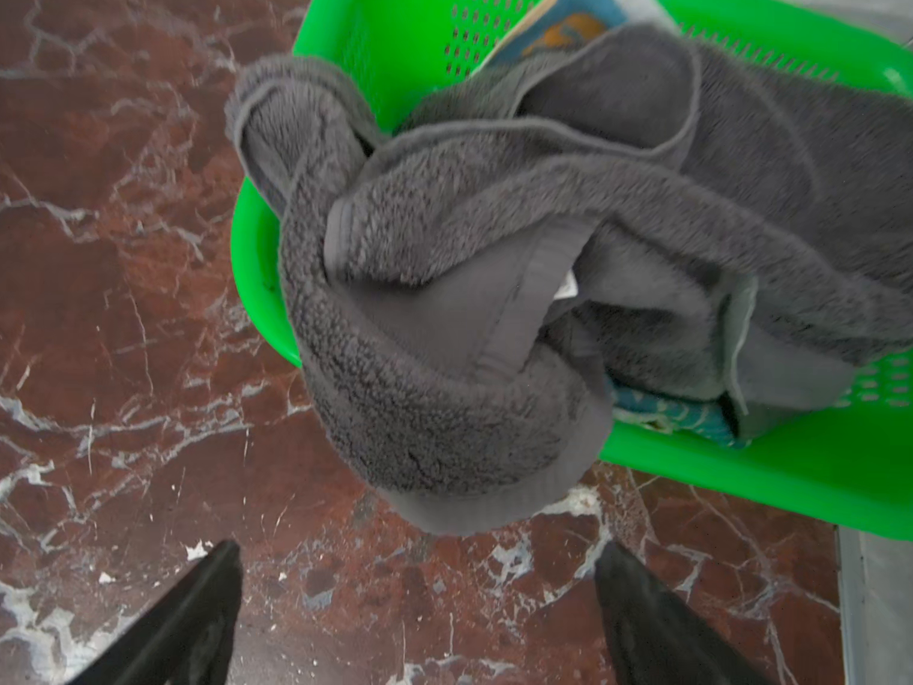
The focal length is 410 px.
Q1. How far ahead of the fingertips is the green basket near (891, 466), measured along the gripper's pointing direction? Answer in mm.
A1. 86mm

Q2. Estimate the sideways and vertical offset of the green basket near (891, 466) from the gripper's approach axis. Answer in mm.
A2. right 237mm, down 59mm

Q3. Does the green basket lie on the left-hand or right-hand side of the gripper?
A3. right

